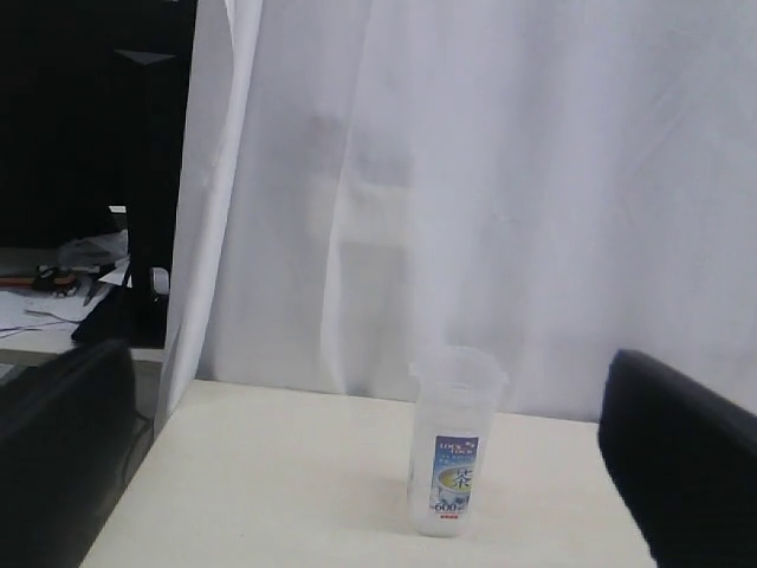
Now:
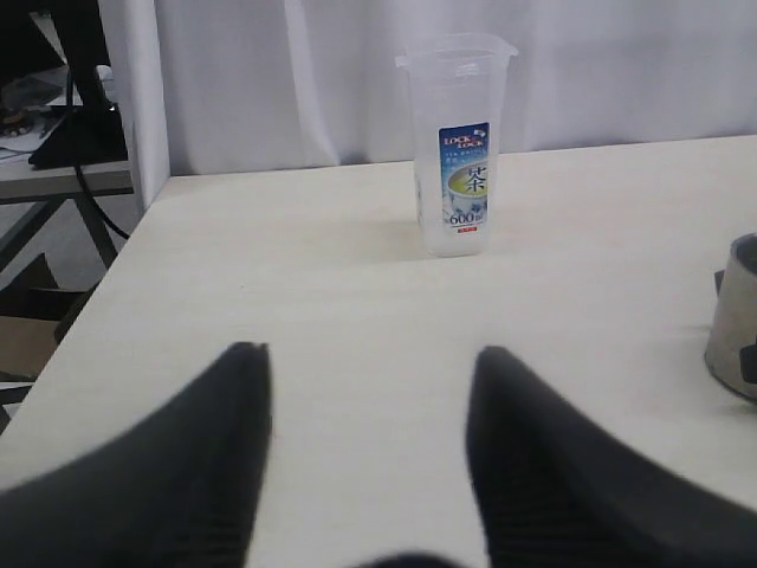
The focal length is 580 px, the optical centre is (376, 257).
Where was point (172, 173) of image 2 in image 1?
[196, 376]
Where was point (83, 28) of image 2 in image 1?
[151, 238]
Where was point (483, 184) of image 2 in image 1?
[468, 482]
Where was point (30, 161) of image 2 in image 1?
[72, 336]
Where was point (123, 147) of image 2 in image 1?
[157, 334]
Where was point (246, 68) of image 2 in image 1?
[283, 309]
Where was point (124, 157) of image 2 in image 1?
[160, 348]
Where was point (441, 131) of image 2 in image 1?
[438, 438]
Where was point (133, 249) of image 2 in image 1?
[150, 466]
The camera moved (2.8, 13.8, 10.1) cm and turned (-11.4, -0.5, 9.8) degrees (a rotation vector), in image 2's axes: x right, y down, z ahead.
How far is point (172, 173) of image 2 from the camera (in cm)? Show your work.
Same point in image 1: (196, 376)
Lens distortion: small
With the camera's turn undone = (196, 376) rotated by (11.4, 0.5, -9.8) degrees = (219, 287)
Shift in y = 287 − 173 = 114 px
Pixels from centre = 287 − 257 = 30 px
Depth = (focal length × move down − pixels from centre × move ahead) / shift = (580 × 13.8 − 30 × 10.1) / 114 = (8004 − 303) / 114 = 7701 / 114 = 67.6 cm
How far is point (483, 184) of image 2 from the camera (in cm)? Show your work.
Same point in image 1: (468, 482)
Lens distortion: small
With the camera's turn undone = (468, 482) rotated by (11.4, 0.5, -9.8) degrees = (494, 340)
Shift in y = 340 − 184 = 156 px
Pixels from centre = 340 − 257 = 83 px
Depth = (focal length × move down − pixels from centre × move ahead) / shift = (580 × 13.8 − 83 × 10.1) / 156 = (8004 − 838.3) / 156 = 7165.7 / 156 = 45.9 cm
